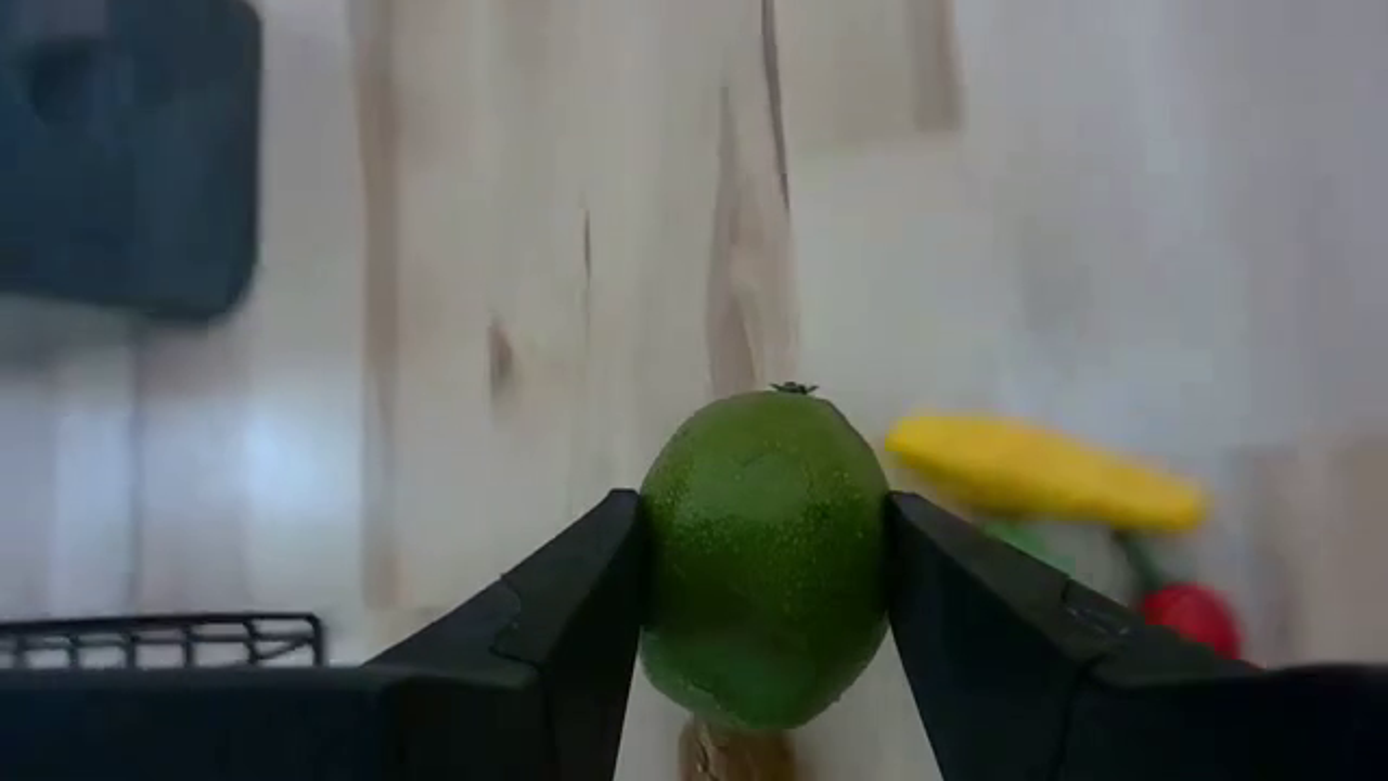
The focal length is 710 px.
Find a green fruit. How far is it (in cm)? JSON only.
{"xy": [764, 489], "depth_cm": 9.9}
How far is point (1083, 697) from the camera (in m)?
0.06
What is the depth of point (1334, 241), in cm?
14.3
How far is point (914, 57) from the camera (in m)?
0.17
